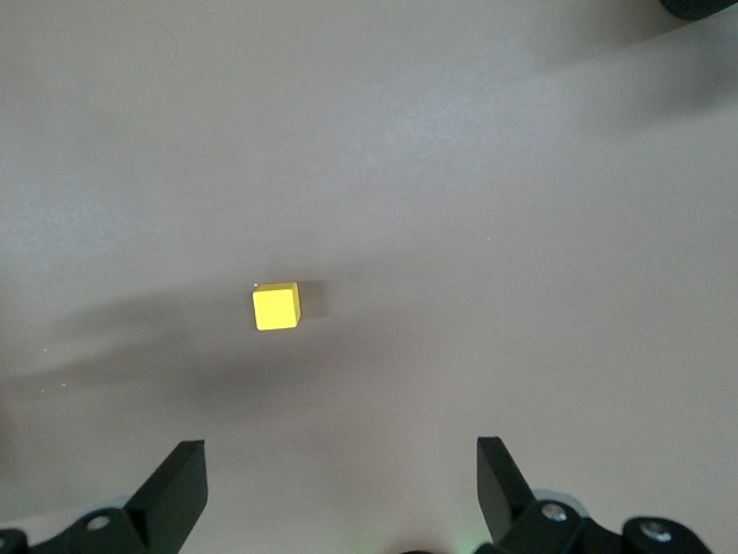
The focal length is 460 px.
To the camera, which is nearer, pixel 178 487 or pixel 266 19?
pixel 178 487

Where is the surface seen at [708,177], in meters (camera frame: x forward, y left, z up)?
(0.575, -0.429, 0.126)

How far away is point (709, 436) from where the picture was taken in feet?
2.100

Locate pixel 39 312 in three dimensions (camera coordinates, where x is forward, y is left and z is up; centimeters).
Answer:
(62.5, 44.8, -4.8)

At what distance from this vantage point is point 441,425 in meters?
0.645

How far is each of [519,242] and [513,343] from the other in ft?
0.445

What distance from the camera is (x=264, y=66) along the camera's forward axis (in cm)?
56.2

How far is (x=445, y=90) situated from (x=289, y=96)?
0.192 metres

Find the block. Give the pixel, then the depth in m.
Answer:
(277, 307), 0.560 m

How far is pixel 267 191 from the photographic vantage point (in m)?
0.590

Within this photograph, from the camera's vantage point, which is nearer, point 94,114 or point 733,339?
point 94,114

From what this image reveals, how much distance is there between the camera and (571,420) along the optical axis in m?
0.640

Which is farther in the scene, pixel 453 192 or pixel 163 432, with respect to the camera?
pixel 163 432

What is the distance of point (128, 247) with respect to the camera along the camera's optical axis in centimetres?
60.7

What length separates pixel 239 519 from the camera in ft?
2.227

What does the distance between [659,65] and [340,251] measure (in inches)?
17.80

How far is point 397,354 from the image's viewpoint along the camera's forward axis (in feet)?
2.057

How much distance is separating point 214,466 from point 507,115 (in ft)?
2.044
